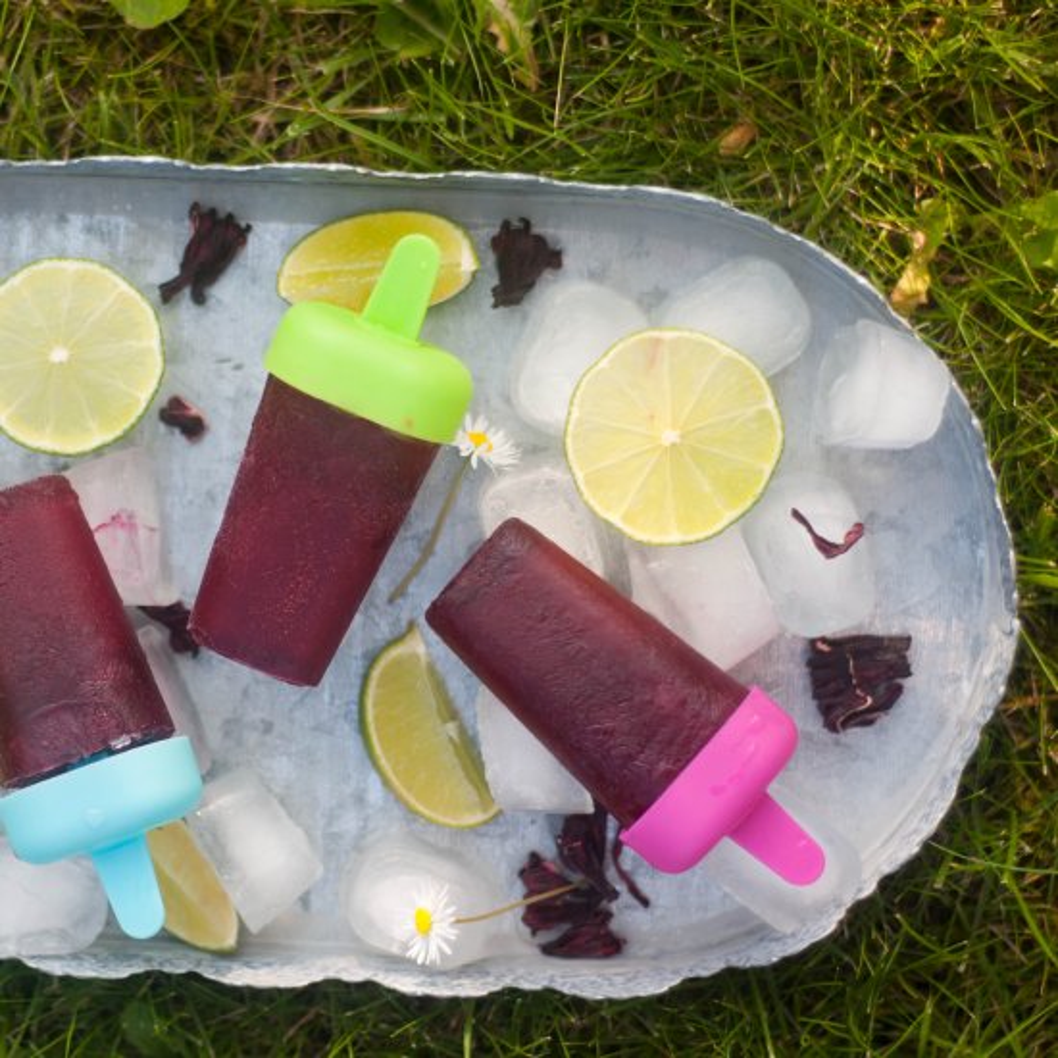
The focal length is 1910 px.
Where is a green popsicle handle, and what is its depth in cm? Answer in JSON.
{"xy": [377, 352], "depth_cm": 43.7}
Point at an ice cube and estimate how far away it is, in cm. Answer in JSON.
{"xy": [422, 880], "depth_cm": 47.8}
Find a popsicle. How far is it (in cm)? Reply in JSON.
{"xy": [329, 470], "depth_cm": 45.1}
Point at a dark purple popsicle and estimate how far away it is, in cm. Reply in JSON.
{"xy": [581, 666], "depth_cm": 45.1}
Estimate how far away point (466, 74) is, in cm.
52.3
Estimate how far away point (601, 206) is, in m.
0.489
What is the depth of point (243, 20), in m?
0.526
